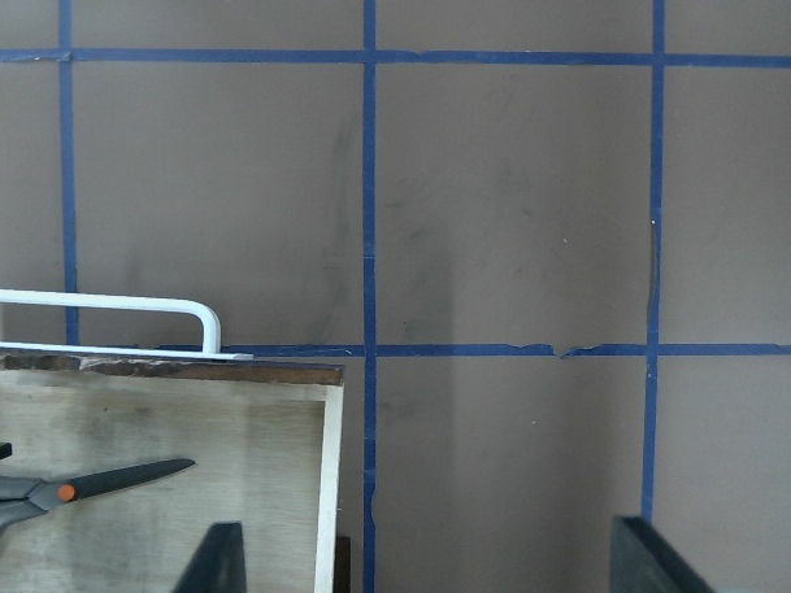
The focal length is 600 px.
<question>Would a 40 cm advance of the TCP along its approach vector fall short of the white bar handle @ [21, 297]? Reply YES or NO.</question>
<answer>NO.</answer>
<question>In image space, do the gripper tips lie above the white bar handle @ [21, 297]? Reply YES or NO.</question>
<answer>NO.</answer>
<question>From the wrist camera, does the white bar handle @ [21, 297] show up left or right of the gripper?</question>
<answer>left</answer>
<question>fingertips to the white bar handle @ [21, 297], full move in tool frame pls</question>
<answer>Left by 22.2 cm, up by 4.9 cm, forward by 19.8 cm.</answer>
